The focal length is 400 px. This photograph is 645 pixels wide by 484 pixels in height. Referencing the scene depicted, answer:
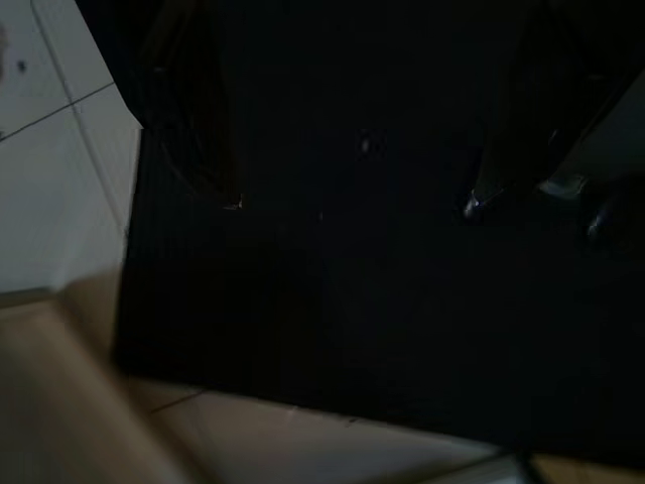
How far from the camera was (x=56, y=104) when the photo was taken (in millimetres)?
739

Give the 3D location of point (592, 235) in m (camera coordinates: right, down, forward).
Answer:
(0.420, -0.021, 0.612)

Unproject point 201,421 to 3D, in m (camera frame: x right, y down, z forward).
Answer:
(-0.236, 0.336, 0.766)

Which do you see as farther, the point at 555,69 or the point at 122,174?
the point at 122,174

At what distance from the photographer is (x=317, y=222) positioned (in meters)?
0.681

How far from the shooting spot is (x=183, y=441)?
763 millimetres

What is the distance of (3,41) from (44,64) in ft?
0.306

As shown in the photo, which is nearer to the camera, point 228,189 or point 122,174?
point 228,189

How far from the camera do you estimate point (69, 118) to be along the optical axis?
737 millimetres

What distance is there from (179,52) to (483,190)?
0.075 meters

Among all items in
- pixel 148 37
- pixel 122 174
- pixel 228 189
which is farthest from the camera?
pixel 122 174

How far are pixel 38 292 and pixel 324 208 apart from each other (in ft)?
1.706

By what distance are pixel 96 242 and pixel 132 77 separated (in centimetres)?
78.5

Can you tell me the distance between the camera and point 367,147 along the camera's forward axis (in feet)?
2.166

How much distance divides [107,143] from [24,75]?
8.51 inches

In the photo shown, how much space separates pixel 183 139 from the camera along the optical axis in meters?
0.076

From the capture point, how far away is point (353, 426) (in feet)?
2.370

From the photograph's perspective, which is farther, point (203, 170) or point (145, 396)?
point (145, 396)

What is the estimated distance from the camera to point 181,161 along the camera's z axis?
8.2 cm

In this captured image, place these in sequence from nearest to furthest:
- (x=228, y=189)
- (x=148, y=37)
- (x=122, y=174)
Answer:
1. (x=148, y=37)
2. (x=228, y=189)
3. (x=122, y=174)

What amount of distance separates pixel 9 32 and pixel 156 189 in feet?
1.375

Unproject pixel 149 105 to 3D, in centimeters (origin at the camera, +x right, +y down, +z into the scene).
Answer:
(-3.0, -2.5, 6.9)

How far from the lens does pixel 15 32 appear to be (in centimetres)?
74.2
